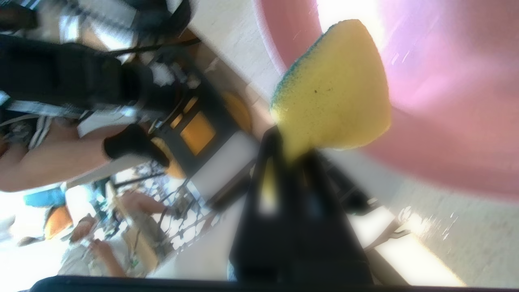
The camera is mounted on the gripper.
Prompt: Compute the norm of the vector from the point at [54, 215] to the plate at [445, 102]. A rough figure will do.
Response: 305 cm.

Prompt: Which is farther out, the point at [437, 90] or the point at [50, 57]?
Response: The point at [50, 57].

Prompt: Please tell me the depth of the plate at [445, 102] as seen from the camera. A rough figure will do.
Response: 23 cm.

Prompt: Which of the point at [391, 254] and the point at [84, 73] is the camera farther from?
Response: The point at [391, 254].

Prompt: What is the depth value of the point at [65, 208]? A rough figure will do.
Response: 246 cm.

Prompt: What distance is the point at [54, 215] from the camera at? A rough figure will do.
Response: 238 cm.

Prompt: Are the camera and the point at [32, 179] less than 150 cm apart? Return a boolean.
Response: True

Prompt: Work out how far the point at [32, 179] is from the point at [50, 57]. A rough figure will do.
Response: 68 cm.

